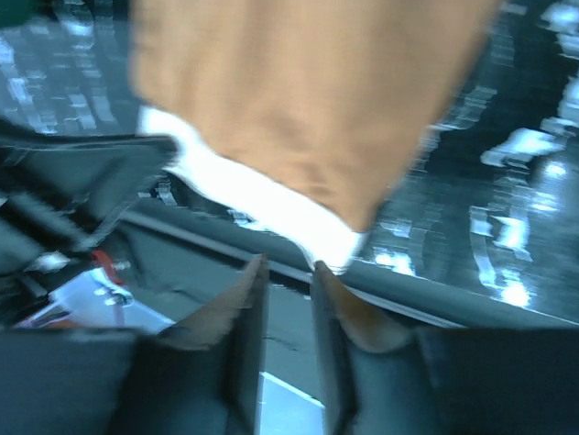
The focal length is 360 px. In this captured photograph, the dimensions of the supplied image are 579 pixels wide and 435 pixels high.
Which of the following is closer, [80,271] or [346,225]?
[346,225]

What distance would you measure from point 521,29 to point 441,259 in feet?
0.331

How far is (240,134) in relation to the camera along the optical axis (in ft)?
0.675

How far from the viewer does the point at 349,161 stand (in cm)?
17.6

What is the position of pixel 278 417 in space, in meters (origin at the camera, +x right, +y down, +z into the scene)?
(-0.011, 0.205, 0.365)

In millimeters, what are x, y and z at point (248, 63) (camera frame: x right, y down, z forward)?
(-21, -77, 181)

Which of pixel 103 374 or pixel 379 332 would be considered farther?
pixel 379 332

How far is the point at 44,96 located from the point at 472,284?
14.68 inches

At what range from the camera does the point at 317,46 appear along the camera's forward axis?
15.8cm

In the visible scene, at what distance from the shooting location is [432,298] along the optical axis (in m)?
0.201

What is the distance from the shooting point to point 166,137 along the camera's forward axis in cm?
23.1

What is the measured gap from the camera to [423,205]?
16.7cm

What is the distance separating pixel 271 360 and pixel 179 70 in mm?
240

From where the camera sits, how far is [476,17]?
0.122 meters

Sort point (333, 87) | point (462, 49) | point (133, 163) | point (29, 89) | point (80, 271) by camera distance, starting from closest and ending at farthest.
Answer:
point (462, 49), point (333, 87), point (133, 163), point (29, 89), point (80, 271)

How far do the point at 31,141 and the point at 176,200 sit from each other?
0.103 meters

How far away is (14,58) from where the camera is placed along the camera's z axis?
0.319 meters

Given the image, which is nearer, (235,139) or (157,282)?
(235,139)

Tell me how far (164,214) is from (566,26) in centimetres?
28.6

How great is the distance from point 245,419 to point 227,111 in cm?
16.3

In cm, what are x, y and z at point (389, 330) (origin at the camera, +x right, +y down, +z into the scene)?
(2.1, 2.4, 7.5)

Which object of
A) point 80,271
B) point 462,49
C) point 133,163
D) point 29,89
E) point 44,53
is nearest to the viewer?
point 462,49

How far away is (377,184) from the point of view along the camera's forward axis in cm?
17.5
